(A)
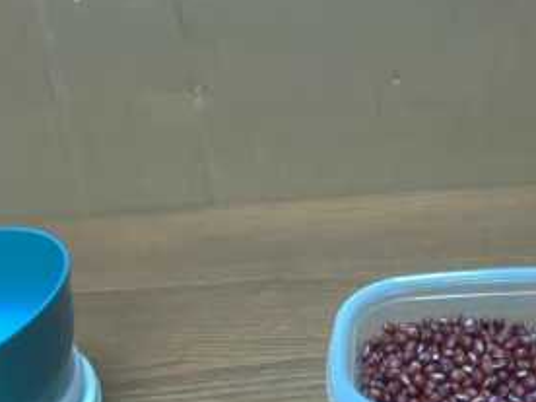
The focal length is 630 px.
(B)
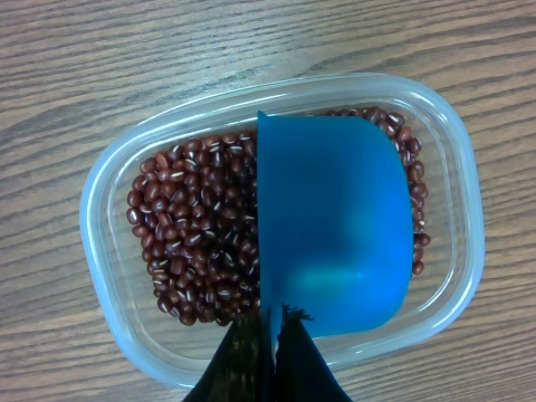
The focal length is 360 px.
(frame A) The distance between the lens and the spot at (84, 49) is 61.4 centimetres.
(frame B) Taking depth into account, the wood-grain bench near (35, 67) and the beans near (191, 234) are 13.2 centimetres apart.
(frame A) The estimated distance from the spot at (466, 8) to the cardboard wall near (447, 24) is 2.0 centimetres.
